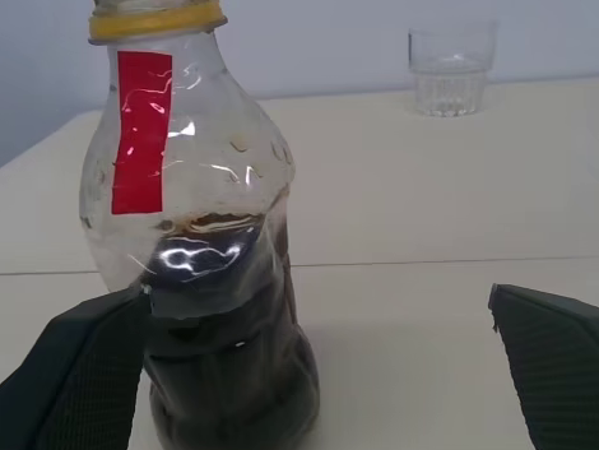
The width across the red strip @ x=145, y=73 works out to 0.010 m.
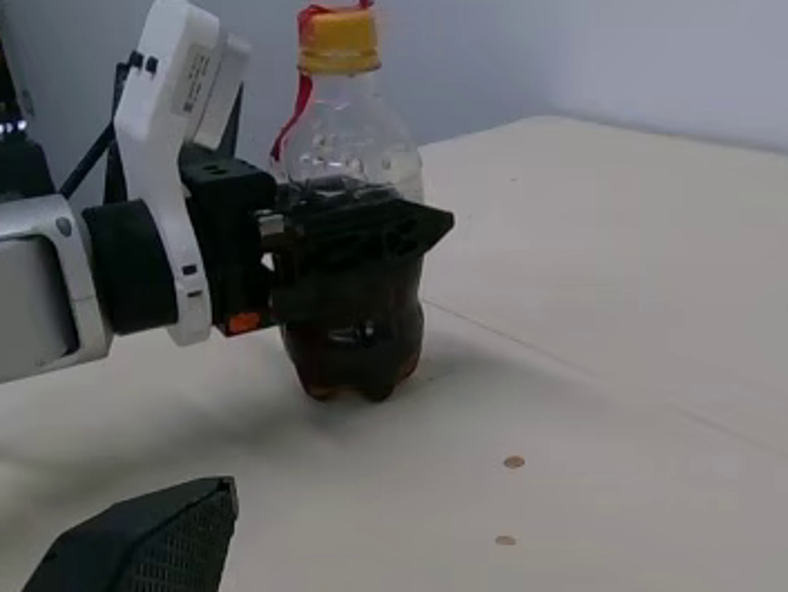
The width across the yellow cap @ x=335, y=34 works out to 0.031 m.
